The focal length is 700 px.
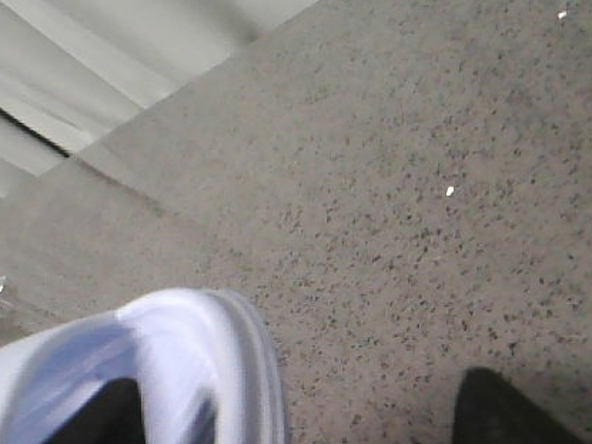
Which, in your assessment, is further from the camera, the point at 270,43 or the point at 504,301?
the point at 270,43

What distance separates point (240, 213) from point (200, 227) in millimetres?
52

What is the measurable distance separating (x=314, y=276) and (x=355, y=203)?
47mm

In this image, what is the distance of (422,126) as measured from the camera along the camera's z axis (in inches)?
14.84

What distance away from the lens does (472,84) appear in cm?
36.2

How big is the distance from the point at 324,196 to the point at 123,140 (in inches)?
18.62

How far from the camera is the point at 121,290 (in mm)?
588

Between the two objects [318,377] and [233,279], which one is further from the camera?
[233,279]

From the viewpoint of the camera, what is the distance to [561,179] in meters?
0.283

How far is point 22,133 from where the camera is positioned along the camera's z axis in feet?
3.319

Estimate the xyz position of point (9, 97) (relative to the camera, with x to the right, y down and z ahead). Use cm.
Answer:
(-37.3, -16.1, 92.0)

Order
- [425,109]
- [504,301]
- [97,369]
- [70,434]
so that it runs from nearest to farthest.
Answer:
[70,434] < [97,369] < [504,301] < [425,109]

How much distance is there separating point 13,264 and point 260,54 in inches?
19.70

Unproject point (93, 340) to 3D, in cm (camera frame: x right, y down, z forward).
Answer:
(-4.5, 2.6, 15.5)

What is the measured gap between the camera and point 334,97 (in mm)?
473

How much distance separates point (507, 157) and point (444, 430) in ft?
0.411

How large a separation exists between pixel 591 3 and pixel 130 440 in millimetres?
303

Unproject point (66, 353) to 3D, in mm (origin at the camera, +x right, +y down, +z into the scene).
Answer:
(-50, 28, 152)

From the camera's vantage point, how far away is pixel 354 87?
459mm

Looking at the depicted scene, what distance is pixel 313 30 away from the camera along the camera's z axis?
0.560m

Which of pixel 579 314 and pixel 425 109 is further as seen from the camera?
pixel 425 109

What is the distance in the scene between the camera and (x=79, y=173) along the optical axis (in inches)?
35.82

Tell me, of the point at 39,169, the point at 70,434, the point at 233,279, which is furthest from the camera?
the point at 39,169
